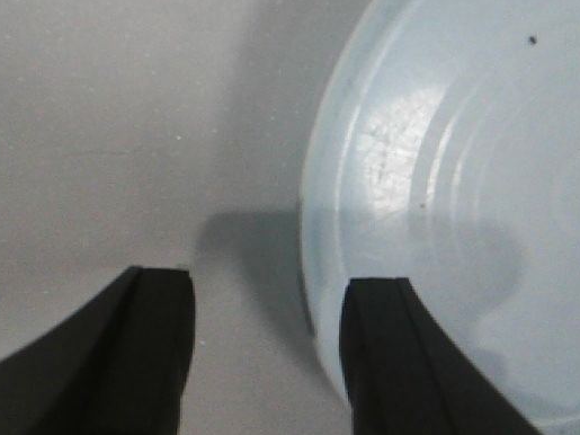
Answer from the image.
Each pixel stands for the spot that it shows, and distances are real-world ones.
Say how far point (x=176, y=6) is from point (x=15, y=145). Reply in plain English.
Roughly 4.8 cm in a straight line.
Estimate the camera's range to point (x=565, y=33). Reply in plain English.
The camera is 14.3 cm from point (x=565, y=33).
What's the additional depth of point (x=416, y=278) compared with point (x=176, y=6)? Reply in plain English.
The gap is 3.3 cm.
